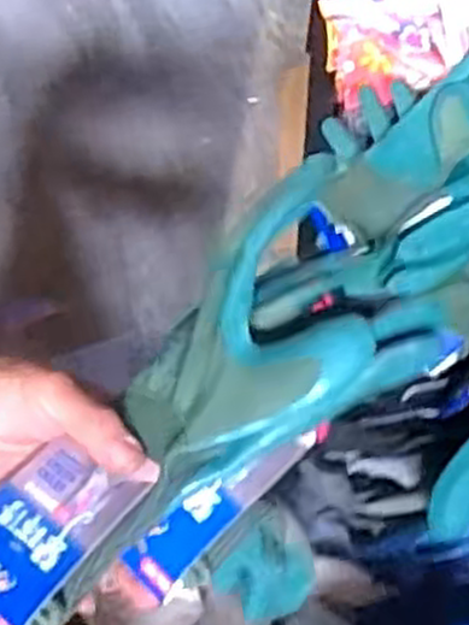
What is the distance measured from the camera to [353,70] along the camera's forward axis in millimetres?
875

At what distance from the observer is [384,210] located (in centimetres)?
70.9

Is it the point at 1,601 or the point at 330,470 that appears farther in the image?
the point at 330,470

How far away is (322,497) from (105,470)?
0.979 ft

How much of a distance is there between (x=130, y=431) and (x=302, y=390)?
8.5 centimetres

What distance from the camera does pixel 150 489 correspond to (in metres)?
0.412

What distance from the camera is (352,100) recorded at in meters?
0.884

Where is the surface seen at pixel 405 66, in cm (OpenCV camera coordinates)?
(15.6, -22.4, 84.7)

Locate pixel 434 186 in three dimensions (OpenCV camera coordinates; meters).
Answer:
(0.150, -0.095, 0.703)

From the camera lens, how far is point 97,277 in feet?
5.151

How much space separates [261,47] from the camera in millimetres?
1787

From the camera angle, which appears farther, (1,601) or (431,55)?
(431,55)

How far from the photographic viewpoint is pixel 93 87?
1722 millimetres

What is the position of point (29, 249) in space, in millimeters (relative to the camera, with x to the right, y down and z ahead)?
(-350, -108, 1606)

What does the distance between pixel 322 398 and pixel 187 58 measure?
1.457 m

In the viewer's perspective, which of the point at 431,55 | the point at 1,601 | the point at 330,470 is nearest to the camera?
the point at 1,601

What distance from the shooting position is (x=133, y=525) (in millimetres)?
406

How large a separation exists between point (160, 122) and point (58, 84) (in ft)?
0.683

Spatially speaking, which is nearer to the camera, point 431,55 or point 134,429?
point 134,429

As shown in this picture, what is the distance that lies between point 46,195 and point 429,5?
966 millimetres

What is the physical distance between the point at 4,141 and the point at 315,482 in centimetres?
119.5

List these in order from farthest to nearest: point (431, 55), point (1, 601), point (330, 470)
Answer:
1. point (431, 55)
2. point (330, 470)
3. point (1, 601)

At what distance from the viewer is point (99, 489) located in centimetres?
42.4
